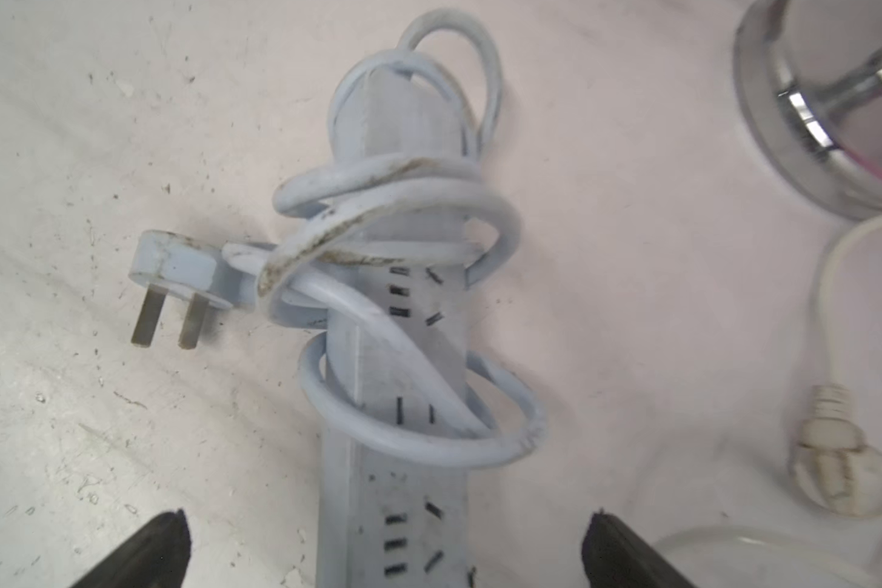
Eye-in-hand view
how far forward must the claw go to be level with the power strip @ (363, 509)
Reply in plain English.
About 1.5 cm along the axis.

What left-right shift would put the TCP in line with the power strip @ (363, 509)? Reply in plain English.
0.7 cm to the left.

